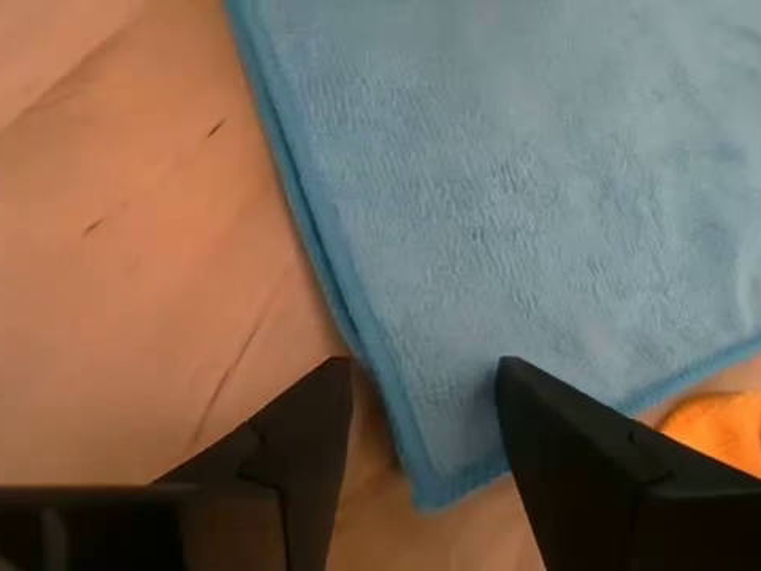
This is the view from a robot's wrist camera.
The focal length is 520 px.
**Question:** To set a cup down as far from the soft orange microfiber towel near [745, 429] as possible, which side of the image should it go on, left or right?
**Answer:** left

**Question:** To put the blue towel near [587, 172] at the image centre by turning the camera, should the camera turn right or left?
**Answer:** right

